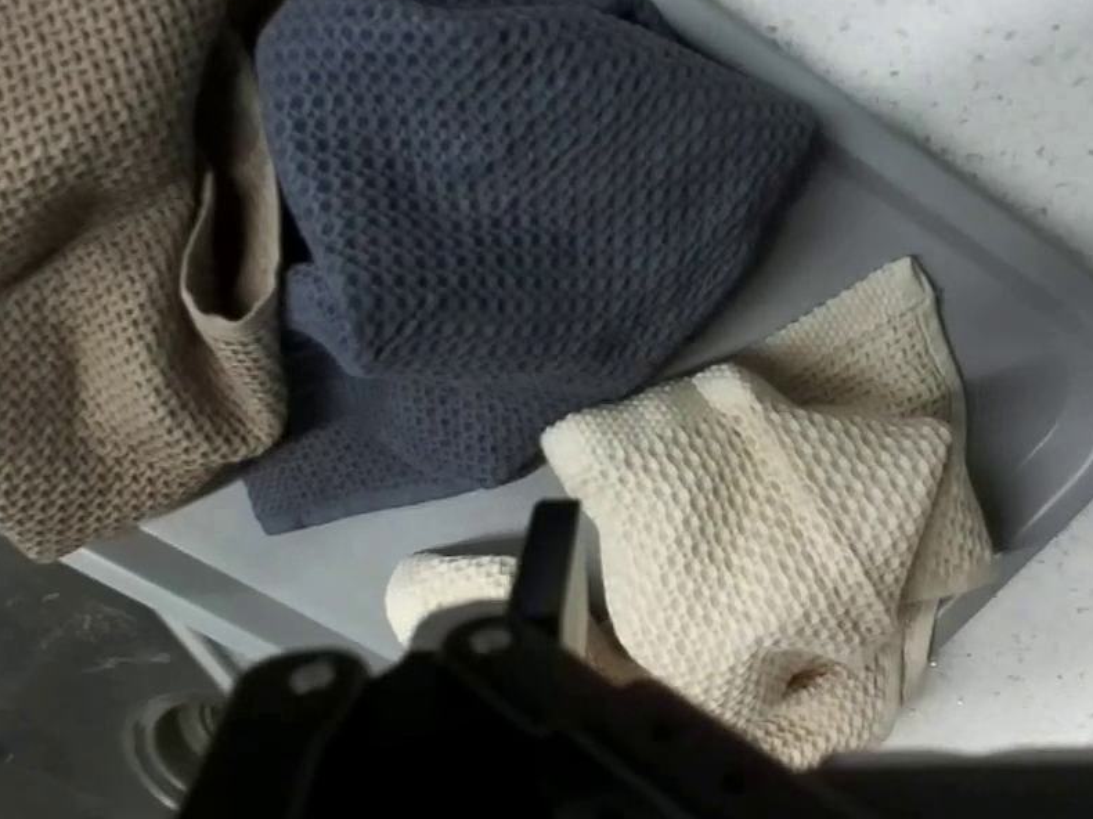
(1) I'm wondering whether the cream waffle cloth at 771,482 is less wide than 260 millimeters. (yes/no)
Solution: Yes
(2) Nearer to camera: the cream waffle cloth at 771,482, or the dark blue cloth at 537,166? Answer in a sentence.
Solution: Of the cream waffle cloth at 771,482 and the dark blue cloth at 537,166, the one in front from the camera's view is the dark blue cloth.
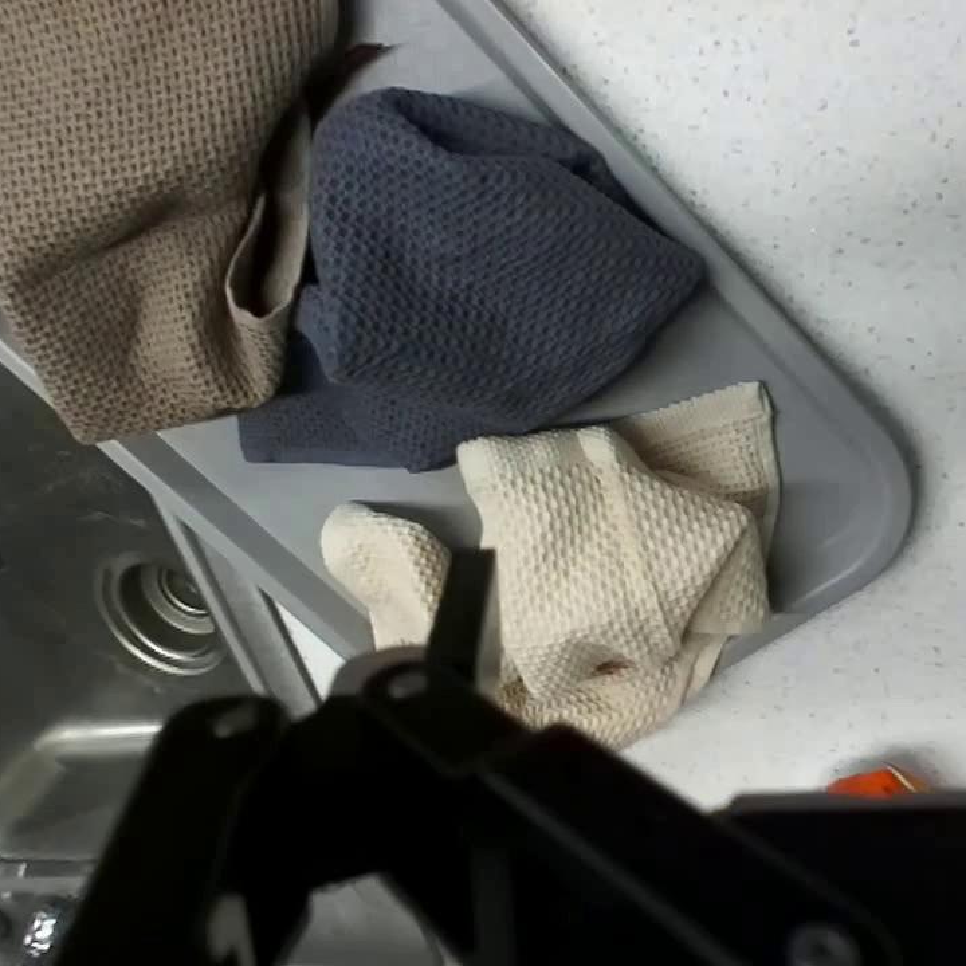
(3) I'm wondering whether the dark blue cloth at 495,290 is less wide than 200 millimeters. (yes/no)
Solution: Yes
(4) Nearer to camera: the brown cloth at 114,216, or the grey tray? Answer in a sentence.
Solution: Of the brown cloth at 114,216 and the grey tray, the one in front from the camera's view is the brown cloth.
